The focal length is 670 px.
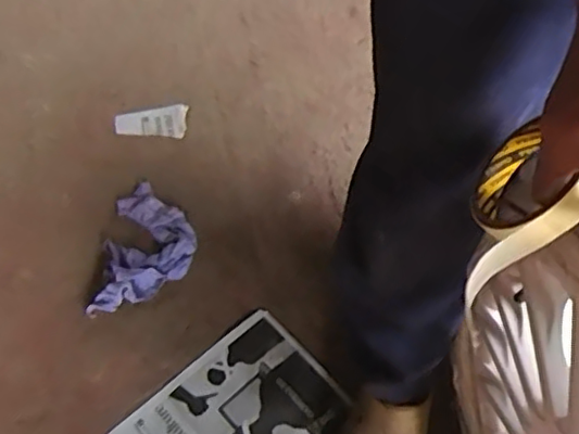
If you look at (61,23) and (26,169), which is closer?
(26,169)

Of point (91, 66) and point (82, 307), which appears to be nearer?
point (82, 307)

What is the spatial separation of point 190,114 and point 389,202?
78.5cm

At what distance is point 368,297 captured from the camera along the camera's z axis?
58.0 cm

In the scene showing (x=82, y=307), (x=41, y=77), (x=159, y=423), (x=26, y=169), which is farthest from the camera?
(x=41, y=77)

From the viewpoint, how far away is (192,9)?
55.74 inches

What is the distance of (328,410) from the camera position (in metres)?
0.884

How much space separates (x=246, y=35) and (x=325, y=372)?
28.54 inches

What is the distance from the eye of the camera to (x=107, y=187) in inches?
44.67

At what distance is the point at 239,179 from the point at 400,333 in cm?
51.8

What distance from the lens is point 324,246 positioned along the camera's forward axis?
3.361 feet

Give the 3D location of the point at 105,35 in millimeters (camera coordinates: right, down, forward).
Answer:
(-381, -378, 1401)

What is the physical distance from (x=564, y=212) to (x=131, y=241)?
31.18 inches

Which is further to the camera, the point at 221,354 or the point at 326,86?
the point at 326,86

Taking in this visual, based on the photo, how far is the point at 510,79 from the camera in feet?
1.374

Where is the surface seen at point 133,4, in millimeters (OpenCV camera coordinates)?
(-336, -456, 1449)

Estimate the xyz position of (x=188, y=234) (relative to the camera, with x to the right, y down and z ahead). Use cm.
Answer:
(-15.6, 2.8, 103.8)

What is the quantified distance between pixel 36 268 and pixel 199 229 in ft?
0.842

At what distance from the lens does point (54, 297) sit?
3.357ft

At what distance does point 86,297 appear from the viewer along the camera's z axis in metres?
1.026

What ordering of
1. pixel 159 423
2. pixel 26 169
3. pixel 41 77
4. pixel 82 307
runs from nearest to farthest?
pixel 159 423
pixel 82 307
pixel 26 169
pixel 41 77

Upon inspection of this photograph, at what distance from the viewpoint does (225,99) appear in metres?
1.225

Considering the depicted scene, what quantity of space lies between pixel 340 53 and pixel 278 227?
377mm
